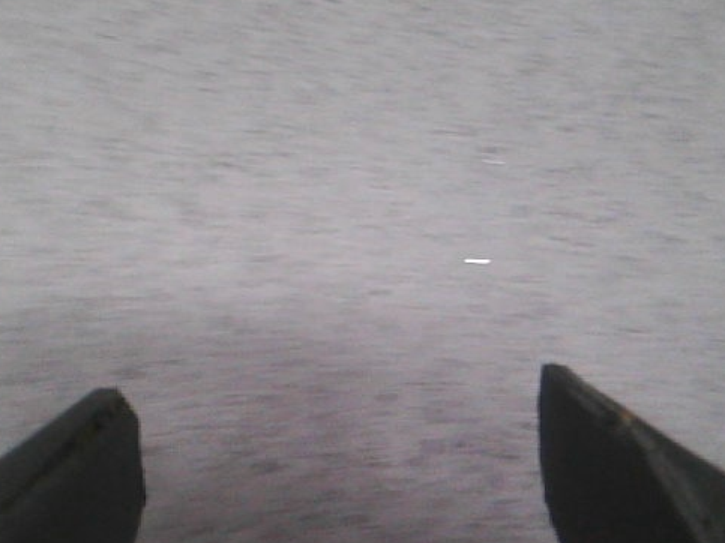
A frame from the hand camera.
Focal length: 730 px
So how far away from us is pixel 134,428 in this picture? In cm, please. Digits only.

10.6

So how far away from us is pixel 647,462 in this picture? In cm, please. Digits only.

8.6

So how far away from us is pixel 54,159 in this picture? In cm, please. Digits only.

24.0

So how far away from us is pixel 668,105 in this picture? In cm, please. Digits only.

28.4

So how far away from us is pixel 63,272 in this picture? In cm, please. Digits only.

22.7

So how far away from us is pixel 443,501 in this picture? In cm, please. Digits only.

22.0

